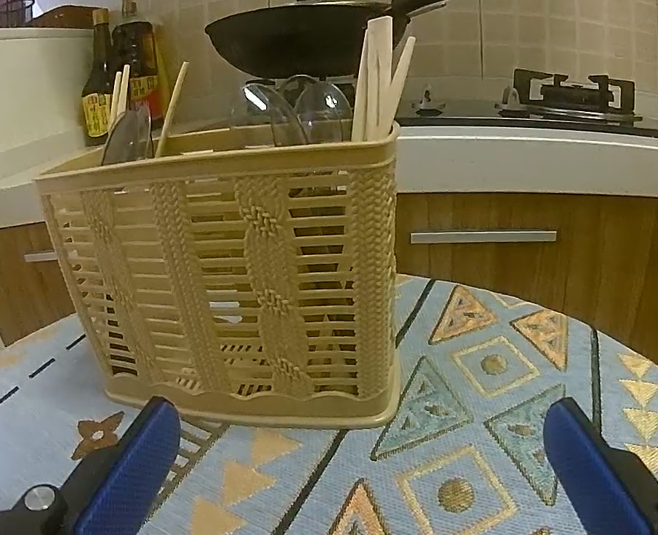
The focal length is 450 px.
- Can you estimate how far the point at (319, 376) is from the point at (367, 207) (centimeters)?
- 9.1 centimeters
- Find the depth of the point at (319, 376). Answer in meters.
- 0.220 meters
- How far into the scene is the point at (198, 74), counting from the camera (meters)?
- 0.950 meters
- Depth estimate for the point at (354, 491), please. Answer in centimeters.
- 19.0 centimeters
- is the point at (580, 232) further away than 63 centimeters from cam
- No
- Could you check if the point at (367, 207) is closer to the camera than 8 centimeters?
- No
